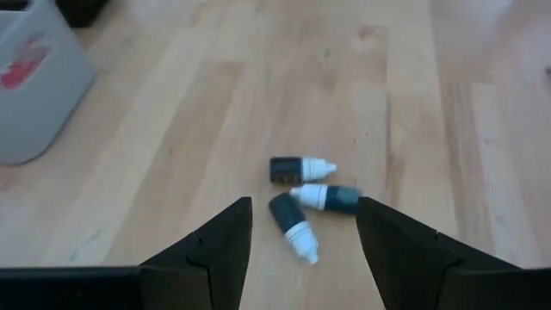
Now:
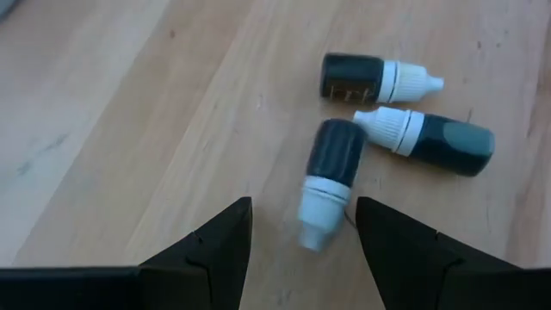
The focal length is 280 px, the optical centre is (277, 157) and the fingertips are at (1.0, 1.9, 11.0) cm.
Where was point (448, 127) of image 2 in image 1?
[339, 190]
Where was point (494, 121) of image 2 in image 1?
[368, 183]
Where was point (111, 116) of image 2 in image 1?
[134, 212]
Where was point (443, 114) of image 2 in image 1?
[339, 183]
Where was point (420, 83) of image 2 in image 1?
[323, 168]
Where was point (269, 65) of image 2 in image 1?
[237, 166]
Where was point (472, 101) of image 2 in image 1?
[355, 173]
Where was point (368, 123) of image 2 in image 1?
[299, 194]
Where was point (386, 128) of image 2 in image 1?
[309, 196]
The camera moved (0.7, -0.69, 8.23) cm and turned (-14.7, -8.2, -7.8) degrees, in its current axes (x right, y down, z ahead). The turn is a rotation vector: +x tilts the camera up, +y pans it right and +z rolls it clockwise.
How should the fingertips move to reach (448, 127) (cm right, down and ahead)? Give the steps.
Same point in image 1: (339, 190)
Lens distortion: small
Without the rotation = (339, 190) rotated by (14.7, 8.2, 7.8) degrees = (382, 129)
Parallax in x = 382 - 448 = -66 px
Pixels from centre = 382 - 277 = 105 px
Depth = (focal length · move right - pixels from centre · move ahead) / parallax = (280 · 0.7 - 105 · 8.23) / (-66) = (196 - 864.15) / (-66) = -668.15 / (-66) = 10.1 cm
Right of the camera = (x - centre x) · depth / focal length = (448 - 277) · 10.1 / 280 = 6.2 cm
Down from the camera = (y - centre y) · depth / focal length = (127 - 157) · 10.1 / 280 = -1.1 cm
From the fingertips = (right, down, depth) - fingertips = (6.2, -1.1, 10.1) - (1.0, 1.9, 11.0) = (5.2, -3.0, -0.9) cm
Between the fingers? no
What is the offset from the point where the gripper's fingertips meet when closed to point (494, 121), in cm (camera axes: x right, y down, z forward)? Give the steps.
Same point in image 1: (368, 183)
Lens distortion: small
Without the rotation = (368, 183) rotated by (14.7, 8.2, 7.8) degrees = (416, 126)
Parallax in x = 416 - 494 = -78 px
Pixels from centre = 416 - 277 = 139 px
Depth = (focal length · move right - pixels from centre · move ahead) / parallax = (280 · 0.7 - 139 · 8.23) / (-78) = (196 - 1143.97) / (-78) = -947.97 / (-78) = 12.2 cm
Right of the camera = (x - centre x) · depth / focal length = (494 - 277) · 12.2 / 280 = 9.5 cm
Down from the camera = (y - centre y) · depth / focal length = (121 - 157) · 12.2 / 280 = -1.6 cm
From the fingertips = (right, down, depth) - fingertips = (9.5, -1.6, 12.2) - (1.0, 1.9, 11.0) = (8.5, -3.5, 1.2) cm
Between the fingers? no
